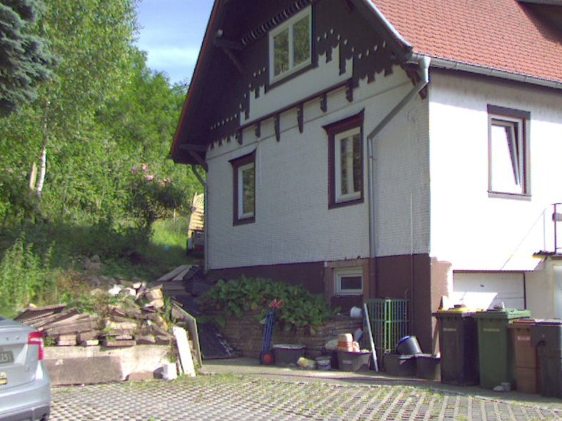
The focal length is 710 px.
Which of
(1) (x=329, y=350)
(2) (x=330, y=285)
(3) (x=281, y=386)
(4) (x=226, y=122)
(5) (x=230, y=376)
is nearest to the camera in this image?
(3) (x=281, y=386)

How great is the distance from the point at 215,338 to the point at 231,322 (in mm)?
509

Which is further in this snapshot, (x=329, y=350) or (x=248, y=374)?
(x=329, y=350)

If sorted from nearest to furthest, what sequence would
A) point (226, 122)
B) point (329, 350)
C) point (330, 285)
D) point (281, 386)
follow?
point (281, 386) → point (329, 350) → point (330, 285) → point (226, 122)

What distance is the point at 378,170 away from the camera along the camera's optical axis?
12864mm

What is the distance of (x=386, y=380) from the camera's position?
10.1m

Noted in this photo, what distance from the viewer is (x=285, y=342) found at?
12.5m

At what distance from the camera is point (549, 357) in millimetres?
8742

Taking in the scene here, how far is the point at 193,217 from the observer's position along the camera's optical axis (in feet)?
82.9

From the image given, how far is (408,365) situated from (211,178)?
9.26m

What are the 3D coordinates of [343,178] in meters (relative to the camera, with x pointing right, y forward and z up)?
(1.24, 14.18, 0.60)

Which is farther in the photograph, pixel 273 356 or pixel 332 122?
pixel 332 122

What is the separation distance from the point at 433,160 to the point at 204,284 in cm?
629

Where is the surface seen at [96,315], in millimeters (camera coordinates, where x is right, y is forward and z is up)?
(-2841, 10664, -1552)

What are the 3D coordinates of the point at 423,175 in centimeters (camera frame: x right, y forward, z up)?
(233, 1185, 53)

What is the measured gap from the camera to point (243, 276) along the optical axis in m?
13.9

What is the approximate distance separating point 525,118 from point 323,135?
380 centimetres

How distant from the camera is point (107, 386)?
957cm

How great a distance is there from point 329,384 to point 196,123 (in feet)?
34.8

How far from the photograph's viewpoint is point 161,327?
444 inches

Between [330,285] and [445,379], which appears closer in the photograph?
[445,379]

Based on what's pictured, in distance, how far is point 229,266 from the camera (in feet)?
57.8

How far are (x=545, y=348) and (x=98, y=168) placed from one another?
28.8 meters
